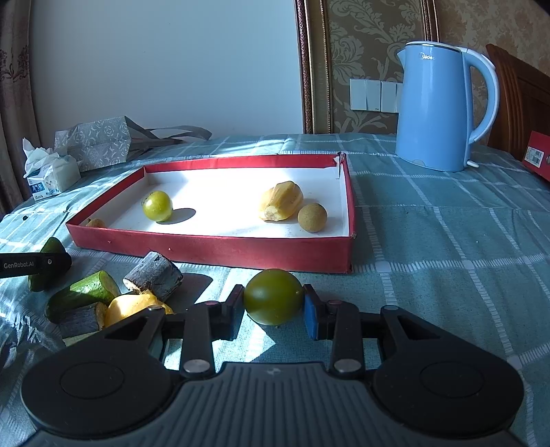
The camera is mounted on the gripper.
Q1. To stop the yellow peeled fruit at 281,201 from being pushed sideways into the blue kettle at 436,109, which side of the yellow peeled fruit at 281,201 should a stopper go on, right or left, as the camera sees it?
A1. right

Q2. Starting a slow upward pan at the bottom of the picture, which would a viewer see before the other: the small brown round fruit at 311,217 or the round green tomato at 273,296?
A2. the round green tomato

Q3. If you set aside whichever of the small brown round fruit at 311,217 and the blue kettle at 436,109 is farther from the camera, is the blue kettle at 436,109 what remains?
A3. no

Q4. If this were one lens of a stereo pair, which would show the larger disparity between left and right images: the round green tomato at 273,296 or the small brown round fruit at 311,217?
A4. the round green tomato

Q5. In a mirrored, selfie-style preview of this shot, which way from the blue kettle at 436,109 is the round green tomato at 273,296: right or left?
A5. right

